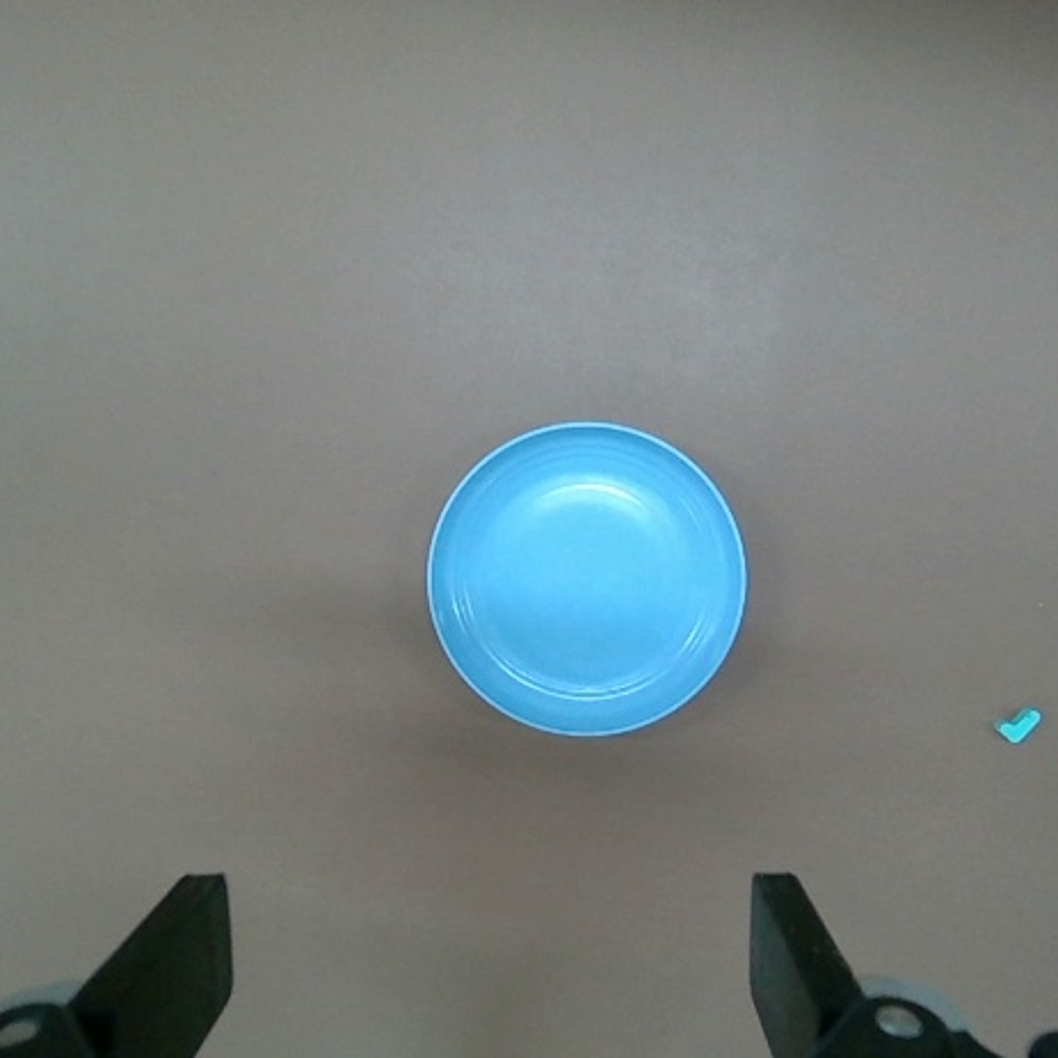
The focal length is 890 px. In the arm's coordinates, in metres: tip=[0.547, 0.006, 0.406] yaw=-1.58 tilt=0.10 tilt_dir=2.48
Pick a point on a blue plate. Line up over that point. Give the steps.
Blue plate: pixel (583, 549)
Where the gripper would land: (572, 547)
Offset right in the picture ≈ 0.007 m
Offset up in the picture ≈ -0.002 m
Picture right, in the arm's axes = (cos(yaw), sin(yaw)) = (cos(-1.58), sin(-1.58)) = (-0.009, -1.000)
Picture up, in the arm's axes = (-sin(yaw), cos(yaw)) = (1.000, -0.009)
Move = offset right * picture right + offset up * picture up = 0.007 * (-0.009, -1.000) + (-0.002) * (1.000, -0.009) = (-0.002, -0.007) m
New position = tip + move = (0.547, 0.006) + (-0.002, -0.007) = (0.545, -0.001) m
Length of the move = sqrt((-0.002)^2 + (-0.007)^2) = 0.007 m
Lined up before the move (within 0.02 m)? 0.007 < 0.02, so yes
